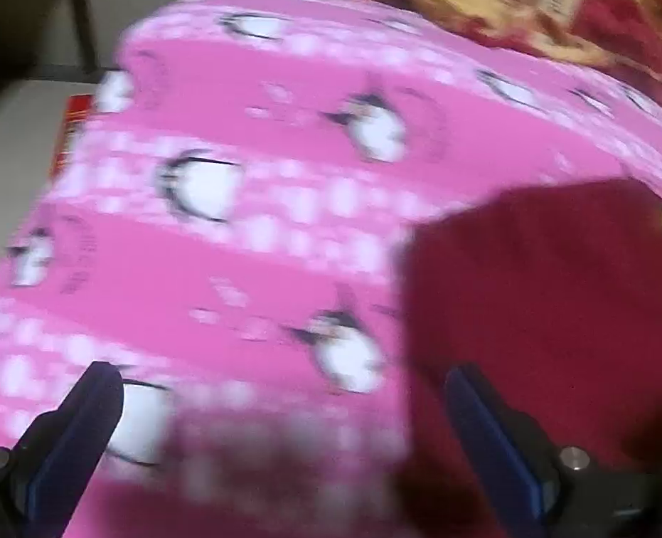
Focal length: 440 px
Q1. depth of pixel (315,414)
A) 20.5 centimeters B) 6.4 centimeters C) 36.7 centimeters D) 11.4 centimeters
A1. A

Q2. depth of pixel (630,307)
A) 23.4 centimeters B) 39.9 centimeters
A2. A

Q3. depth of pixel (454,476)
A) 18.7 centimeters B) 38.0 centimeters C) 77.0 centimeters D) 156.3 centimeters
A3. A

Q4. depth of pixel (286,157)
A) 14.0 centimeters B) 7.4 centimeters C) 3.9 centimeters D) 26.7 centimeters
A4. D

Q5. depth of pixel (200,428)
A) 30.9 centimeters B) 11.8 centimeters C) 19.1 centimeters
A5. C

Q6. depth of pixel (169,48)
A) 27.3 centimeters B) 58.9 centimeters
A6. A

